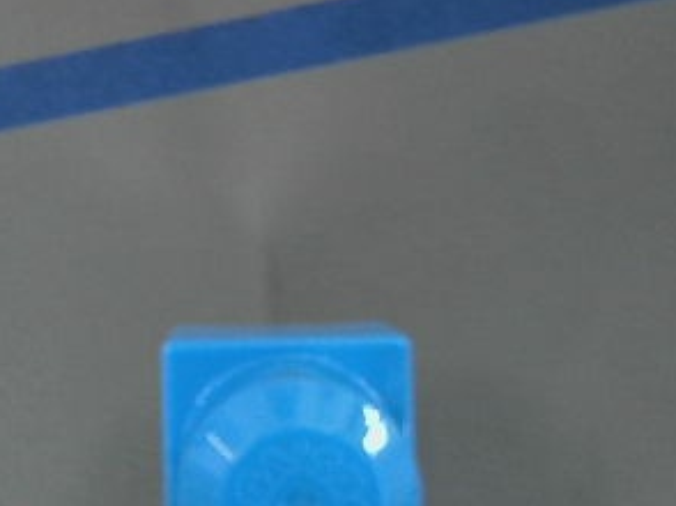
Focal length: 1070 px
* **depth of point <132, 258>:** 7 inches
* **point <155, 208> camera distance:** 7 inches
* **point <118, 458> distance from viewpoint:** 7 inches
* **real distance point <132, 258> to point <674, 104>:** 4 inches
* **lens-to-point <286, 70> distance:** 7 inches
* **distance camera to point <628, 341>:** 7 inches
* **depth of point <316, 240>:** 7 inches
